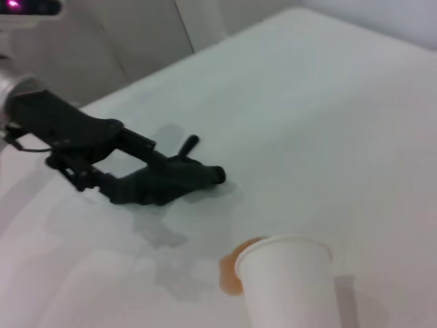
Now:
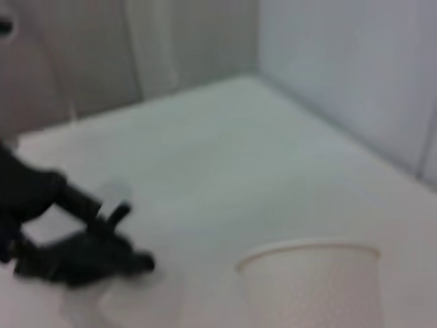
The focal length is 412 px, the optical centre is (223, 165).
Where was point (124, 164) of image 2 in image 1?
[184, 102]
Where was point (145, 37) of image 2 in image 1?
out of view
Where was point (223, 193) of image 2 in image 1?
[279, 109]
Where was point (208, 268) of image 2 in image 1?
[273, 173]
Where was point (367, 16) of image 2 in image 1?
out of view
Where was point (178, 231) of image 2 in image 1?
[241, 148]
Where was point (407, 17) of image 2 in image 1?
out of view
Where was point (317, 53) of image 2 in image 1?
out of view
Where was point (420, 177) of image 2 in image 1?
out of view
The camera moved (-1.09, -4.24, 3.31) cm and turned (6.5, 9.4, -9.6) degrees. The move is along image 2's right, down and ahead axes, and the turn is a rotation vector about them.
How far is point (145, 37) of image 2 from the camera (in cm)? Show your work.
In image 1: out of view, so can't triangulate
Depth by eye ≈ 99.3 cm
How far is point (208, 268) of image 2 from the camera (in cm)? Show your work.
In image 1: (273, 173)
Lens distortion: small
With the camera's turn undone = (273, 173) rotated by (-6.5, -9.4, 9.6) degrees = (200, 222)
Shift in y = 222 − 268 = -46 px
Pixels from centre = 222 − 165 = 57 px
Depth = (focal length × move down − pixels from centre × move ahead) / shift = (412 × (-4.24) − 57 × 3.31) / (-46) = (-1746.88 − 188.67) / (-46) = -1935.55 / (-46) = 42.1 cm
